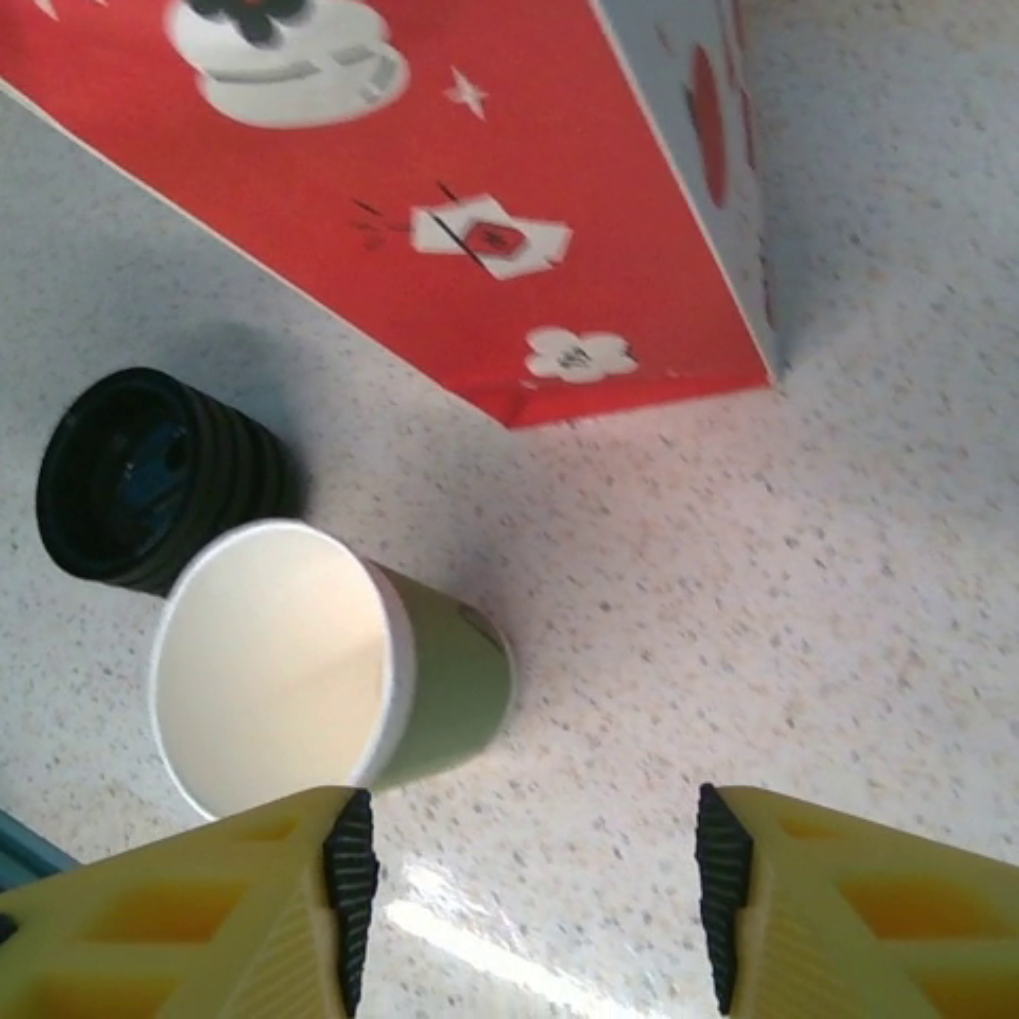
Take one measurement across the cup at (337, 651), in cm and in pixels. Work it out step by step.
Real size ≈ 11.3 cm
Edge pixels: (148, 685), (491, 625)
Size in the image = √((491 - 148)² + (685 - 625)²) = 348 px
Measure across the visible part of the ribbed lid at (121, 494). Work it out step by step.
Real size ≈ 9.8 cm
Edge pixels: (43, 543), (247, 416)
Size in the image = √((247 - 43)² + (543 - 416)²) = 240 px
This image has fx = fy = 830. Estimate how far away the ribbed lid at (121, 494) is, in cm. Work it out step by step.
Distance = focal length × real size / size in the image = 830 × 9.8 / 240 = 33.9 cm
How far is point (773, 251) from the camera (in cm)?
31.3
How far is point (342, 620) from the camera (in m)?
0.303
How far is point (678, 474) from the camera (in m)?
0.311
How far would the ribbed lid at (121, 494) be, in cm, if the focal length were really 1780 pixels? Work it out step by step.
Distance = focal length × real size / size in the image = 1780 × 9.8 / 240 = 72.7 cm
